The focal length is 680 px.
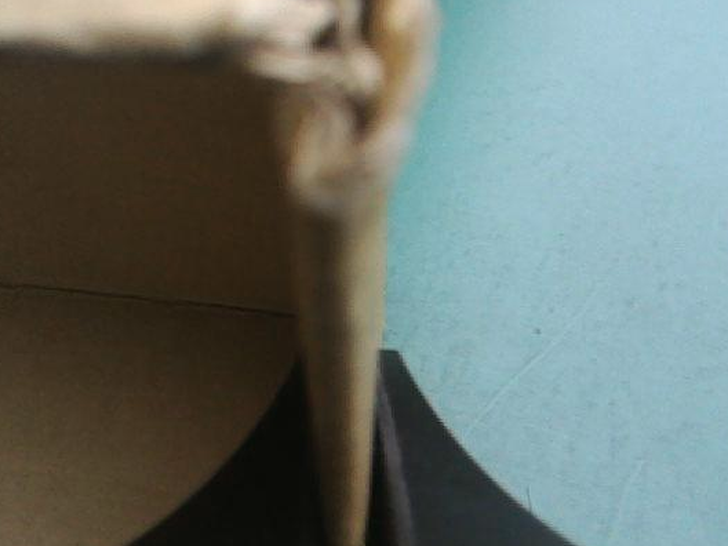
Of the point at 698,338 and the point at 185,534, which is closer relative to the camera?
the point at 185,534

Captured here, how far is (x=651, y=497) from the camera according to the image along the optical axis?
214 millimetres

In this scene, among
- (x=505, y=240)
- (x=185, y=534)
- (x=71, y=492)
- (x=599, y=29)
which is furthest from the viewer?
(x=599, y=29)

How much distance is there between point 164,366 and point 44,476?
0.045m

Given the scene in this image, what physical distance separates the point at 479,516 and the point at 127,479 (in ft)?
0.514

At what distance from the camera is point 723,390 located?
0.228 meters

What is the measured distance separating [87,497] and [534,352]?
0.478 ft

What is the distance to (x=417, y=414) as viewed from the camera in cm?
9.7

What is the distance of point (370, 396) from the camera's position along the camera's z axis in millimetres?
102

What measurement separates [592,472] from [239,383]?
0.363ft

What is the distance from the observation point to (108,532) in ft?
0.653

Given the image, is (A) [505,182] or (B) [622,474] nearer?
(B) [622,474]

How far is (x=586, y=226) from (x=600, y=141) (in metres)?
0.041

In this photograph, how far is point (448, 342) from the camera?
23.5 centimetres

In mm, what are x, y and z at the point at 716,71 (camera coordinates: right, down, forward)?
(148, -85, 288)

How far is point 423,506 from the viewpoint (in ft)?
0.247

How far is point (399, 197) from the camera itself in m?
0.261

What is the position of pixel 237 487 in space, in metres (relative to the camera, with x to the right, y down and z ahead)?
(-0.014, 0.024, 0.078)

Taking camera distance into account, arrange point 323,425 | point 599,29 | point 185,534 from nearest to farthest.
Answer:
1. point 185,534
2. point 323,425
3. point 599,29

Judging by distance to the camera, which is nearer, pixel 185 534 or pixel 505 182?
pixel 185 534

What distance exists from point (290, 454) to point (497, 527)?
2.7 cm

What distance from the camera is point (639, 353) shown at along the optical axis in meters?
0.234

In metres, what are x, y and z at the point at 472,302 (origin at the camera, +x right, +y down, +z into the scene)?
(0.038, 0.010, 0.242)
